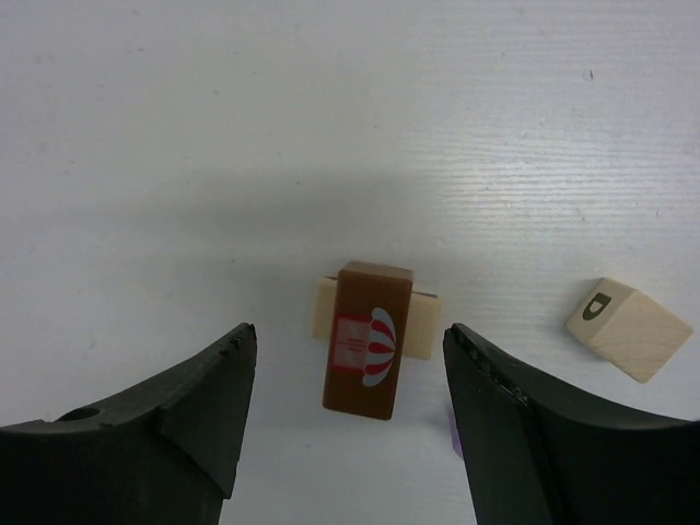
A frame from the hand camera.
Seen from the camera, the spot at (271, 206) lies at a depth of 0.218 meters.
The camera is separated from the spot at (643, 377) by 0.176 meters.
Comparing the spot at (38, 410) with the spot at (517, 86), the nearer to the camera is the spot at (517, 86).
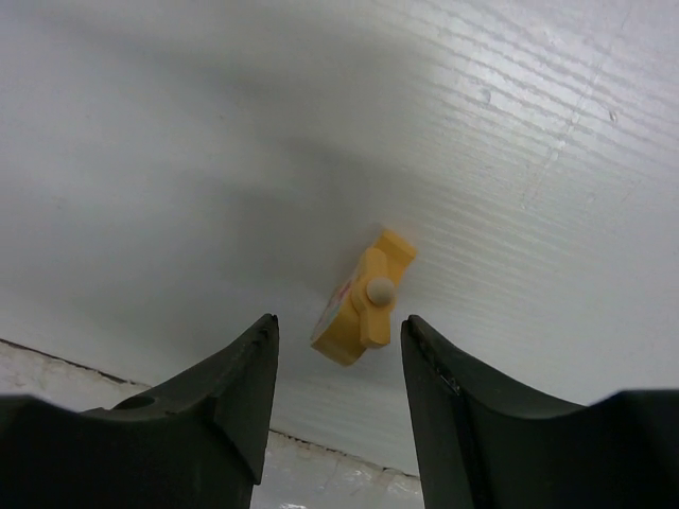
Seen from the camera, the spot at (542, 128) lies at a depth of 0.135 meters.
The camera is separated from the spot at (163, 183) by 0.157 meters.
Comparing the spot at (604, 165) with the spot at (150, 397), the nearer to the camera is the spot at (150, 397).
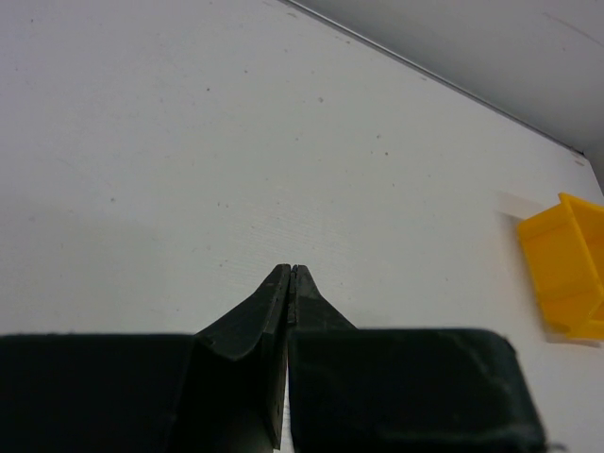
Seen from the camera, the spot at (172, 201) lies at a depth of 0.307 meters.
The camera is separated from the spot at (298, 227) by 0.354 meters.
Comparing the spot at (323, 50) with the spot at (235, 188), the nearer to the camera is the spot at (235, 188).
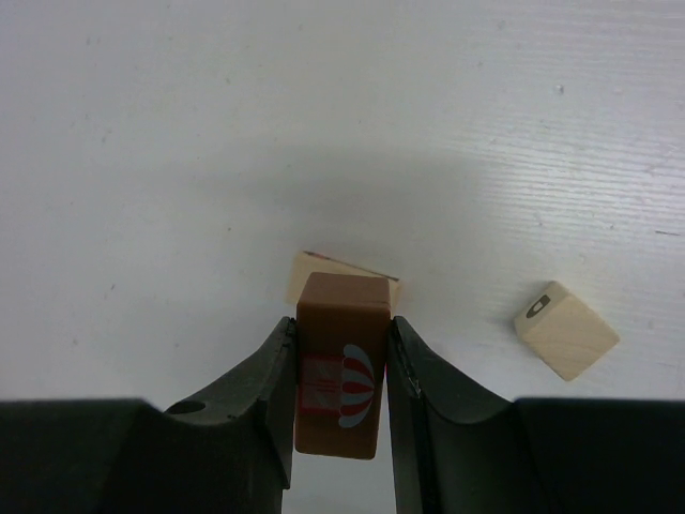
Seen from the camera, the spot at (209, 191) lies at a depth of 0.250 meters.
The camera is separated from the spot at (143, 286) by 0.273 meters.
Comparing the spot at (668, 483) with the spot at (256, 341), the nearer to the camera is the spot at (668, 483).
